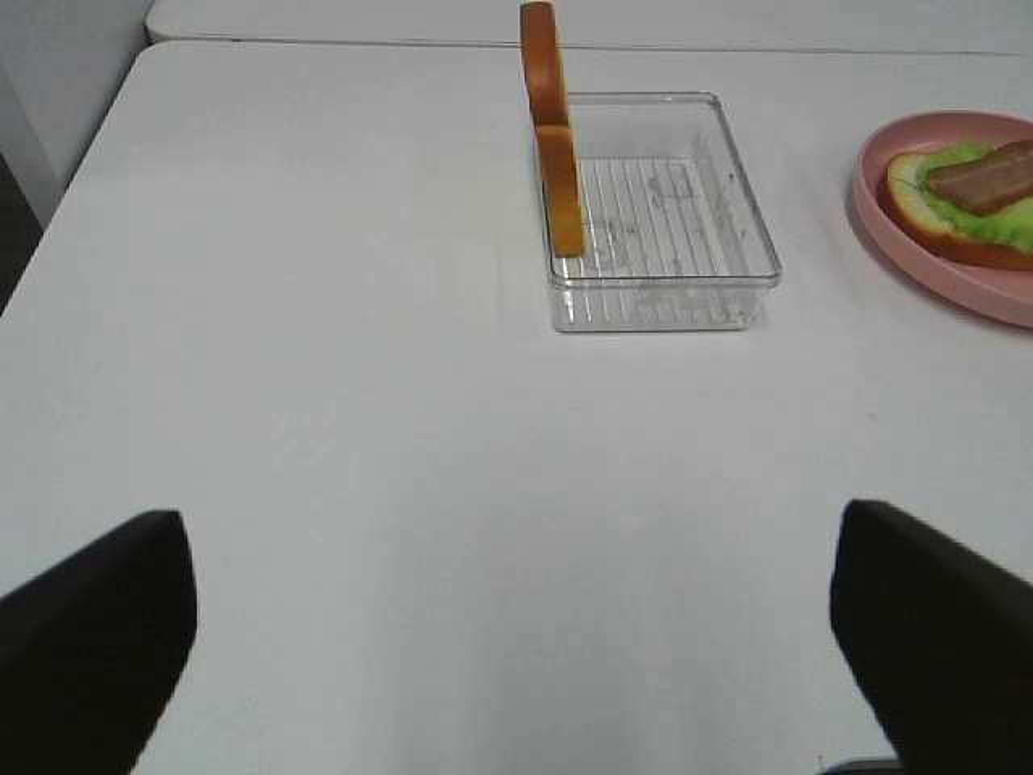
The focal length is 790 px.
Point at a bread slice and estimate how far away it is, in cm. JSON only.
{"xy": [906, 205], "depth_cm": 53.4}
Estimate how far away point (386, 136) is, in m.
0.606
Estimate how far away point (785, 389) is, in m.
0.460
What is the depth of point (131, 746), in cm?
10.2
